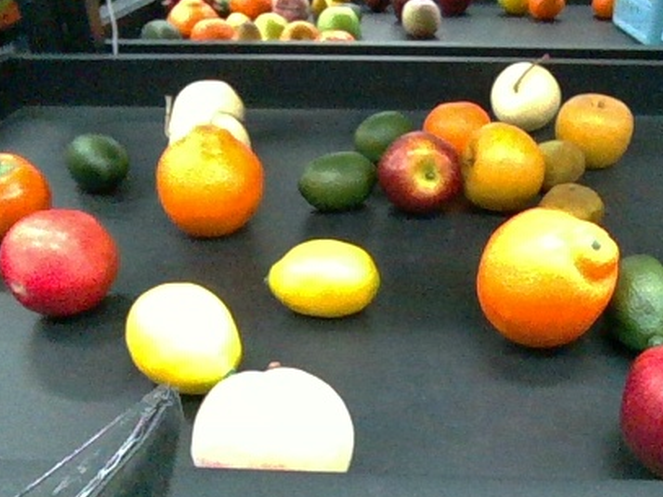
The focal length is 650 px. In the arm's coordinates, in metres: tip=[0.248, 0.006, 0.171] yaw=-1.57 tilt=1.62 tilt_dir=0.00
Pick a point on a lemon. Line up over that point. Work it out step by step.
Lemon: pixel (323, 279)
Spot straight below the gripper: below the picture
Offset right in the picture ≈ -0.061 m
Offset up in the picture ≈ 0.348 m
Picture right, in the arm's axes = (cos(yaw), sin(yaw)) = (cos(-1.57), sin(-1.57)) = (0.001, -1.000)
Picture up, in the arm's axes = (-sin(yaw), cos(yaw)) = (1.000, 0.001)
Move = offset right × picture right + offset up × picture up = -0.061 × (0.001, -1.000) + 0.348 × (1.000, 0.001) = (0.348, 0.061) m
Goal = tip + move = (0.248, 0.006) + (0.348, 0.061) = (0.596, 0.067) m
Distance to move = √(0.348² + 0.061²) = 0.353 m
Lined up already (within 0.02 m)? 0.353 ≥ 0.02, so no
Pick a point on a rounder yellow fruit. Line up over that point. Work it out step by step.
Rounder yellow fruit: pixel (181, 338)
Spot straight below the gripper: below the picture
Offset right in the picture ≈ -0.145 m
Offset up in the picture ≈ 0.270 m
Picture right, in the arm's axes = (cos(yaw), sin(yaw)) = (cos(-1.57), sin(-1.57)) = (0.001, -1.000)
Picture up, in the arm's axes = (-sin(yaw), cos(yaw)) = (1.000, 0.001)
Move = offset right × picture right + offset up × picture up = -0.145 × (0.001, -1.000) + 0.270 × (1.000, 0.001) = (0.270, 0.145) m
Goal = tip + move = (0.248, 0.006) + (0.270, 0.145) = (0.518, 0.151) m
Distance to move = √(0.270² + 0.145²) = 0.306 m
Lined up already (within 0.02 m)? 0.306 ≥ 0.02, so no
